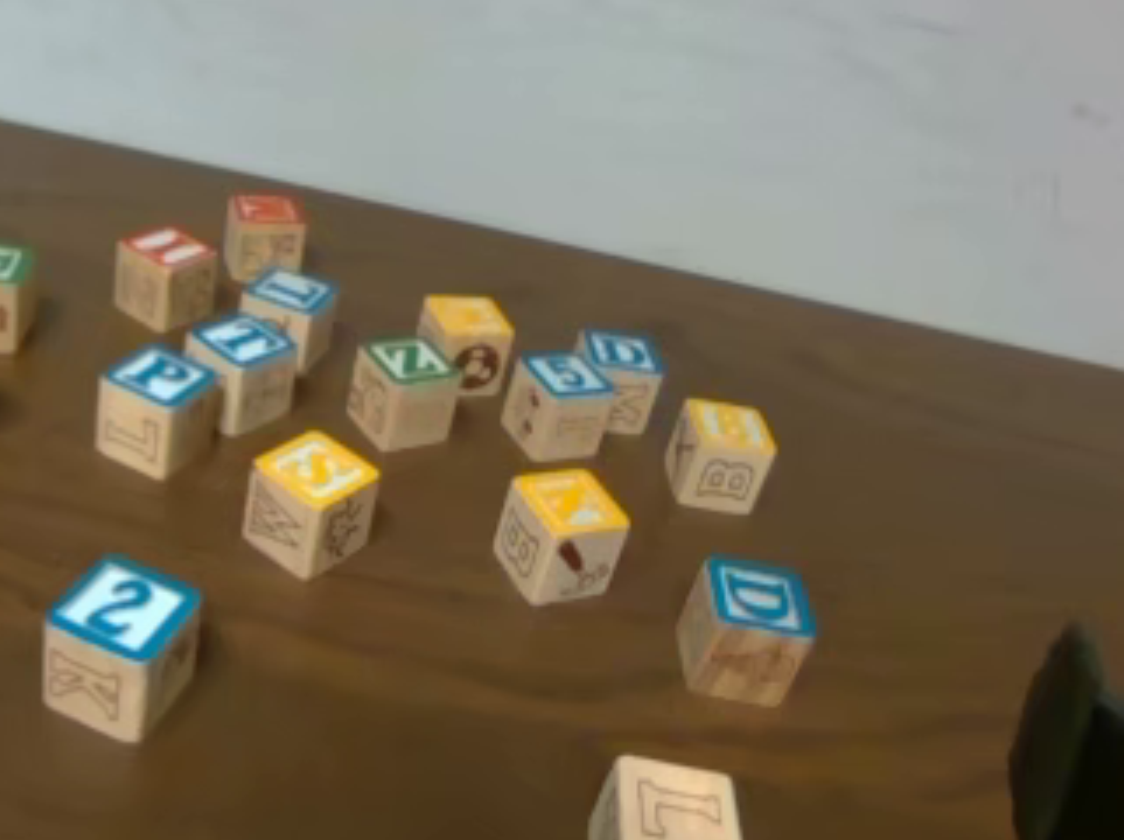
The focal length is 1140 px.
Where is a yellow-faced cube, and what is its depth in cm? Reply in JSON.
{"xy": [316, 484], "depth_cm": 34.9}
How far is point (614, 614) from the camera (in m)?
0.38
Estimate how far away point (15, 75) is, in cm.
59.2
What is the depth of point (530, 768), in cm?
31.4
